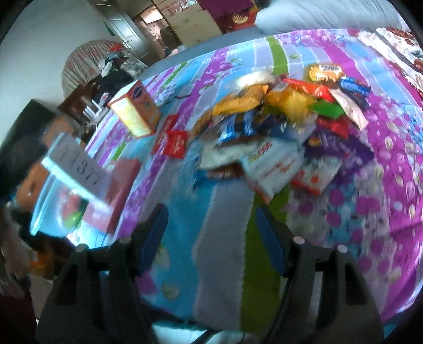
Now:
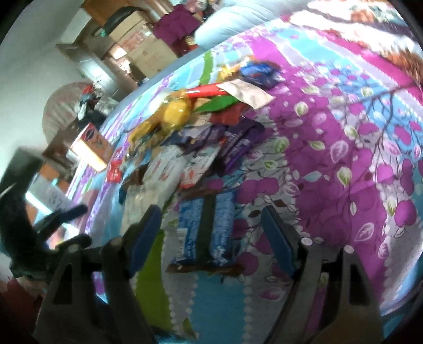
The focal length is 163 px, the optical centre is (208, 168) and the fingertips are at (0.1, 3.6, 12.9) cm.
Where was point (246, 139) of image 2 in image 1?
[358, 157]
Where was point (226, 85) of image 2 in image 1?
[334, 94]
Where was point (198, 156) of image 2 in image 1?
[322, 161]
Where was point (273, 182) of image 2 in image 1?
[376, 202]
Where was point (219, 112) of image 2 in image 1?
[328, 119]
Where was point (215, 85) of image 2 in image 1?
[320, 88]
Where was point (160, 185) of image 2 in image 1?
[278, 176]
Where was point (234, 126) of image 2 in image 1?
[346, 140]
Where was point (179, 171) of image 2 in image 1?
[299, 168]
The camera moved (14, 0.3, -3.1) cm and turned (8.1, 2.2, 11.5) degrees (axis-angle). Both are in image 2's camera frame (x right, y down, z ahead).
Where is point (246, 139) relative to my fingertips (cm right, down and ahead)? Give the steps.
Match in image 1: (358, 157)
Lens distortion: too large to triangulate
Depth by eye ~ 18.2 cm
Right of the camera = (x - centre x) * depth / focal length = (246 - 208) * 18.2 / 163 = 4.2 cm
Down from the camera = (y - centre y) * depth / focal length = (139 - 168) * 18.2 / 163 = -3.2 cm
From the fingertips = (right, down, depth) - fingertips = (4.2, -3.2, 18.2) - (0.1, 3.6, 12.9) = (4.1, -6.8, 5.3) cm
Between the fingers? no
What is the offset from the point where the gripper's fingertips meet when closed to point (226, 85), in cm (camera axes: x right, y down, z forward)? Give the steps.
Match in image 1: (334, 94)
Lens distortion: too large to triangulate
Depth by eye ~ 22.8 cm
Right of the camera ~ 2.8 cm
Down from the camera ~ -12.8 cm
From the fingertips = (right, down, depth) - fingertips = (2.8, -12.8, 22.8) - (0.1, 3.6, 12.9) = (2.7, -16.4, 9.9) cm
Between the fingers? no
